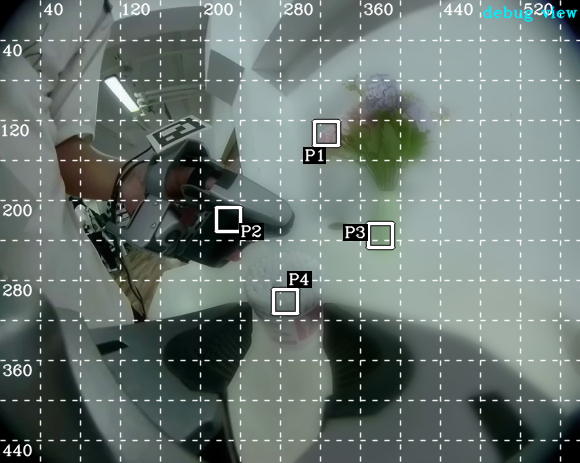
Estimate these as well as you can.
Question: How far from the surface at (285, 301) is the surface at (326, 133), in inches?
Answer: I'd say 11.0in.

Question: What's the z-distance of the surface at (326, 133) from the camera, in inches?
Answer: Approximately 9.5in.

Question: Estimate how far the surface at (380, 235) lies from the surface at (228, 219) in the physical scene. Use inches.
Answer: Straight line: 10.9in.

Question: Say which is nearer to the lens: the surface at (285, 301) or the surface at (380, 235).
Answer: the surface at (285, 301)

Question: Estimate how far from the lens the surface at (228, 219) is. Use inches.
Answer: It's about 5.7in away.

